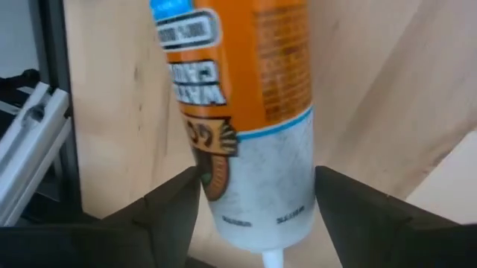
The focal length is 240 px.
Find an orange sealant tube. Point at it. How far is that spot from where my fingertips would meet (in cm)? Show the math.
Where the fingertips would meet: at (259, 176), depth ~ 10.9 cm
Orange sealant tube: at (234, 42), depth ~ 6.2 cm
Ahead = object depth - fingertip depth = 6.2 - 10.9 = -4.7 cm
Right of the fingertips ~ -1.1 cm
Down from the fingertips ~ -4.2 cm
Straight-line distance = sqrt(ahead**2 + right**2 + down**2) = sqrt((-4.7)**2 + (-1.1)**2 + (-4.2)**2) = 6.4 cm
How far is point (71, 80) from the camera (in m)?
0.137
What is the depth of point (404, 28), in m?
0.089
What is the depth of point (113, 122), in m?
0.145
